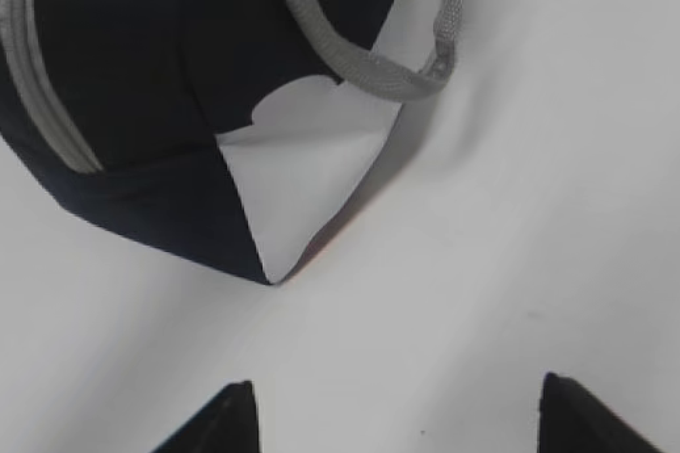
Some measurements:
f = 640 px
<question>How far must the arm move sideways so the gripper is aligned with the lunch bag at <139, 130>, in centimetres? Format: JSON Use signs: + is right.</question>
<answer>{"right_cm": -9.9}</answer>
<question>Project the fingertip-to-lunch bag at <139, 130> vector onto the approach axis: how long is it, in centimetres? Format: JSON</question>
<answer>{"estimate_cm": 16.2}</answer>
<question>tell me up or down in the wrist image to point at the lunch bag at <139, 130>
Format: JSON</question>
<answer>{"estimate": "up"}</answer>
